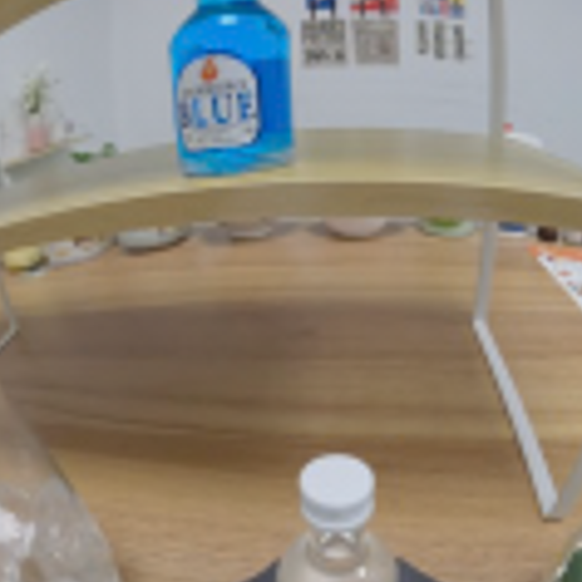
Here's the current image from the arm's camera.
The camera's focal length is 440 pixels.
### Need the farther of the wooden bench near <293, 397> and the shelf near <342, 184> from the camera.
The wooden bench

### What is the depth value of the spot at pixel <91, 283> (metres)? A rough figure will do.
Approx. 0.50 metres

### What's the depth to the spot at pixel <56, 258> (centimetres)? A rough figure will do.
Approx. 58 centimetres

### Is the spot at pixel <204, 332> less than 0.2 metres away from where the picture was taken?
No

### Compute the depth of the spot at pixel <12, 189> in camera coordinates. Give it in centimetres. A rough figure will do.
Approx. 28 centimetres

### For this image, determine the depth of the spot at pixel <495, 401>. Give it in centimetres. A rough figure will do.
Approx. 25 centimetres

